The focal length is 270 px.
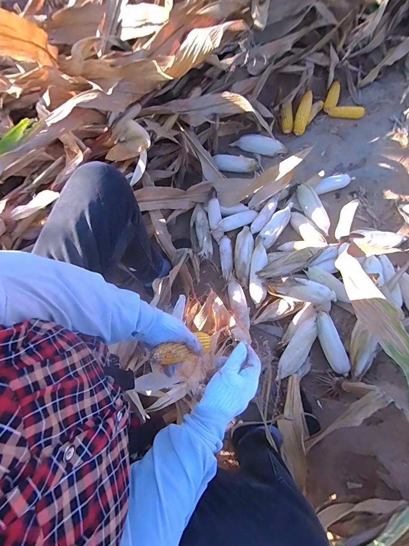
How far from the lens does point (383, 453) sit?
0.687 metres

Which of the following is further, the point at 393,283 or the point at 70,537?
the point at 393,283

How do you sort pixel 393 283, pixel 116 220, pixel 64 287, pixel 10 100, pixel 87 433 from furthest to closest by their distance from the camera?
pixel 393 283 > pixel 10 100 > pixel 116 220 > pixel 64 287 > pixel 87 433

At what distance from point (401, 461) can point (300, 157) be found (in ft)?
2.777

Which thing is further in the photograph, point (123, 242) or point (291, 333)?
point (291, 333)

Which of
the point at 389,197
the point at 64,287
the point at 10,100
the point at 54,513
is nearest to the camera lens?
the point at 54,513

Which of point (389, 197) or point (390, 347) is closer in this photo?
point (390, 347)

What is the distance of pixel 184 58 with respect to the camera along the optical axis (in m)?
0.549

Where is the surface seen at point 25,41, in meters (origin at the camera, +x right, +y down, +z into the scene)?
(-0.383, -0.494, 0.579)

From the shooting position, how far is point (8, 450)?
0.649 ft

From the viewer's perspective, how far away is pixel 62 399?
10.45 inches

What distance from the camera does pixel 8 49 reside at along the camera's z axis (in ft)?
1.772

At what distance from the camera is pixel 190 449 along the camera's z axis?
1.222ft

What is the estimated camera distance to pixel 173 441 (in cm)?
38.7

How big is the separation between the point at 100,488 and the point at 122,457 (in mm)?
51

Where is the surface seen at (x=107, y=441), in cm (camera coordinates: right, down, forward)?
(-10.5, 18.1, 29.1)

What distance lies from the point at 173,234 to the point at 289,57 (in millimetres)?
847

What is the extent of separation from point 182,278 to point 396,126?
1.178 m

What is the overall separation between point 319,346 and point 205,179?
0.711 meters

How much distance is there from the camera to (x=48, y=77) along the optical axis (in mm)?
690

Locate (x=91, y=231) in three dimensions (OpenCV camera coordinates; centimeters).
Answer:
(-21.4, -7.8, 51.2)

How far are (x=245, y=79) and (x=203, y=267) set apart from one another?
75.1cm

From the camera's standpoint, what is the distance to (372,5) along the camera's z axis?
116.9 cm
